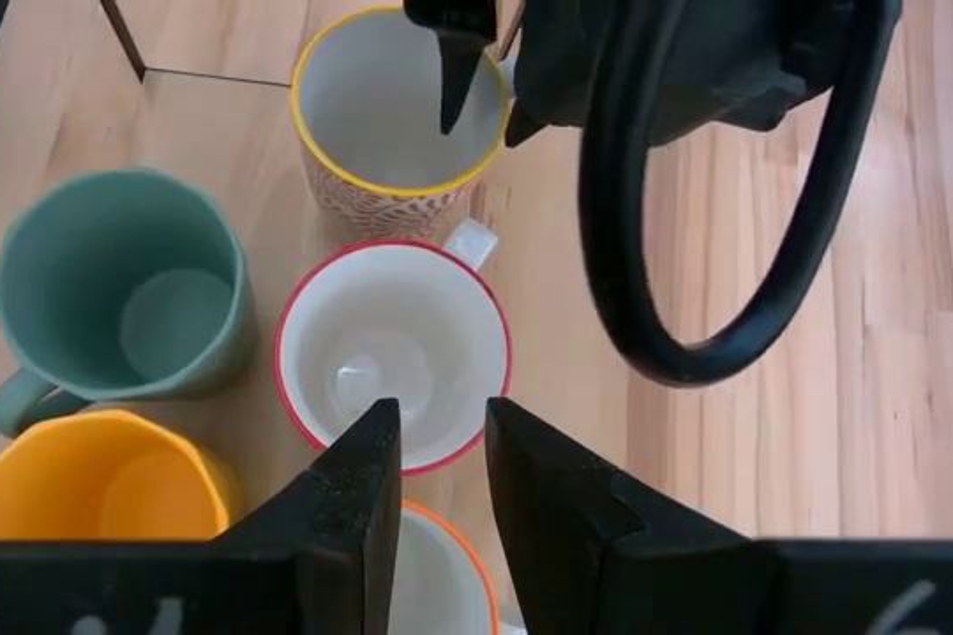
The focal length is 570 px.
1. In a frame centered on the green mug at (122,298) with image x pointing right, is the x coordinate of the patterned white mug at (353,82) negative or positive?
positive
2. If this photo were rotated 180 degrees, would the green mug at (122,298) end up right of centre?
yes
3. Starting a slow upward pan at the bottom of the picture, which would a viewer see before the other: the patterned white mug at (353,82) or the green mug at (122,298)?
the green mug
